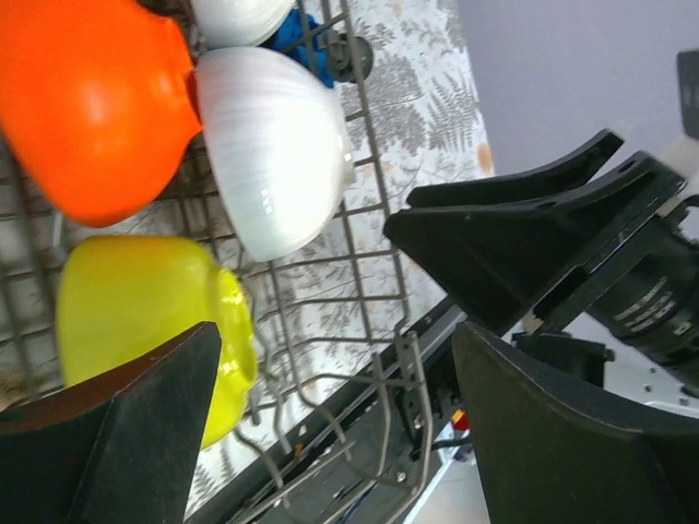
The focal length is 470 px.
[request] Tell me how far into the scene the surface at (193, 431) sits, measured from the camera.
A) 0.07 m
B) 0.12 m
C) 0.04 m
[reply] B
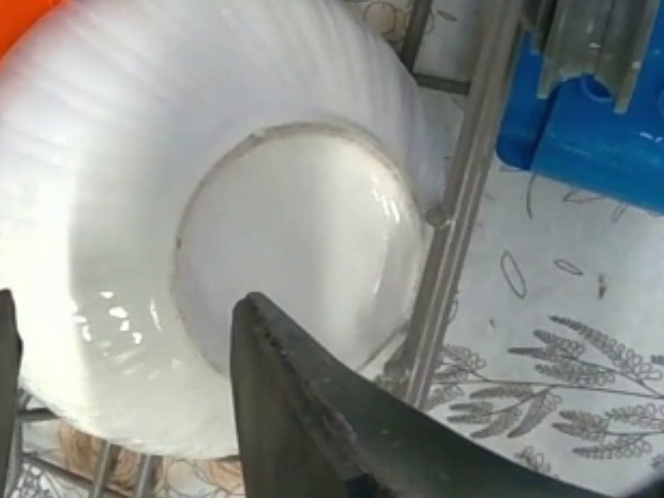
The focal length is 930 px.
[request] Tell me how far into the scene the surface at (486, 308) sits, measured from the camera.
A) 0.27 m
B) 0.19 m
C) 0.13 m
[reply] A
